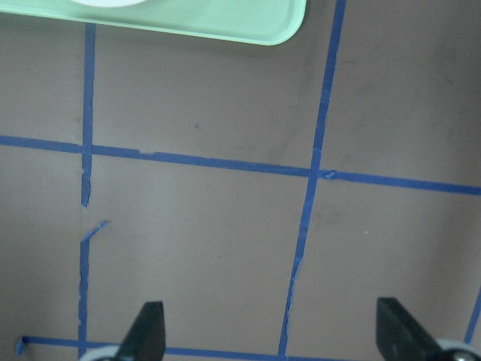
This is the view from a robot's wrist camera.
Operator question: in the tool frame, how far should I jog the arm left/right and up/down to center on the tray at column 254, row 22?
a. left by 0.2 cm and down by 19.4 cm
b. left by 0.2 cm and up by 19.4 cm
b
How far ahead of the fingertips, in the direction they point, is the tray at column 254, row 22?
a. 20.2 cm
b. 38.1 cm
a
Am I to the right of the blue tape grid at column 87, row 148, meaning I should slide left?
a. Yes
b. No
a
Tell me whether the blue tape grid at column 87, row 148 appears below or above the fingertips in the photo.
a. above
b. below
a
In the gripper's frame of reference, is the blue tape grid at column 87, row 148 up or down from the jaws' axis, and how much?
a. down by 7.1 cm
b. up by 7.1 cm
b
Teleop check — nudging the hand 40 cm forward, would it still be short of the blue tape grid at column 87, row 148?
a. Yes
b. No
b
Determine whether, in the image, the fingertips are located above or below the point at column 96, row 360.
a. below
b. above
b
